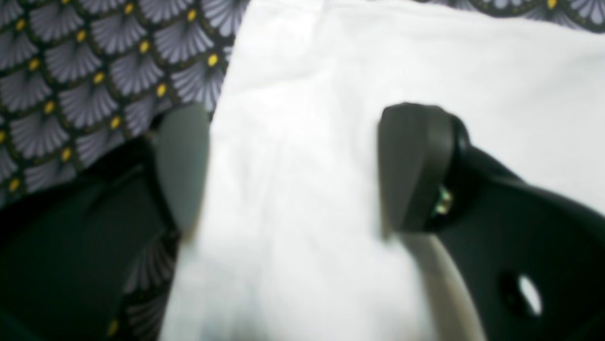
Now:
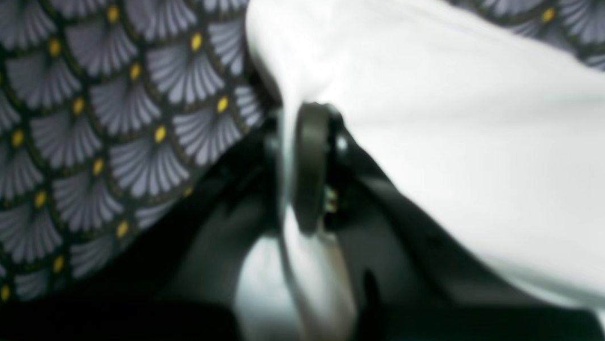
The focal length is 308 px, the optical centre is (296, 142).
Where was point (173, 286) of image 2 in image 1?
on the gripper
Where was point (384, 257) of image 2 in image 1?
on the gripper
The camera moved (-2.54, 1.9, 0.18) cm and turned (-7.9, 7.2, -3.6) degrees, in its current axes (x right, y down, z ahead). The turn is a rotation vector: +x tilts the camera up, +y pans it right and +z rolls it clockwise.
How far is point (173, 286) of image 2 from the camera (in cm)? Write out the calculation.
In image 1: it moves with the camera, so can't triangulate
Depth by eye ≈ 5.1 cm
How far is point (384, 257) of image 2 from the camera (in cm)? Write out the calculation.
In image 1: it moves with the camera, so can't triangulate
Depth by eye ≈ 6.8 cm
